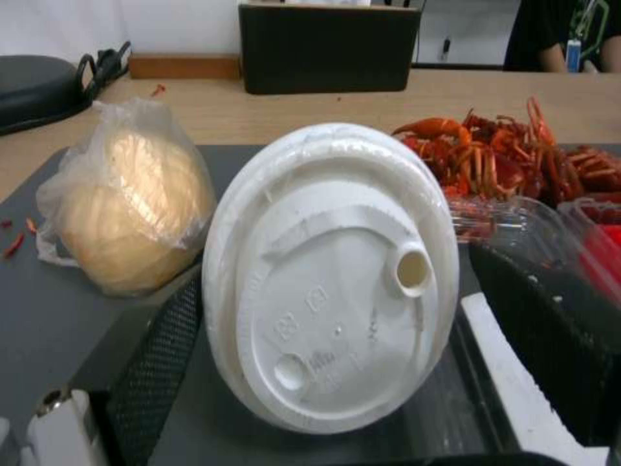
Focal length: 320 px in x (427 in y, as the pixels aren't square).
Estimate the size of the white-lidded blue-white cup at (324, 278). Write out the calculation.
Physical size ≈ 8.2 cm
Edges: (202, 282), (458, 274)
Apparent size = √((458 - 202)² + (282 - 274)²) = 256 px
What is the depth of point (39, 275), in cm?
17.8
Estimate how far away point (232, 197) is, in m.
0.096
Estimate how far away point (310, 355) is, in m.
0.097
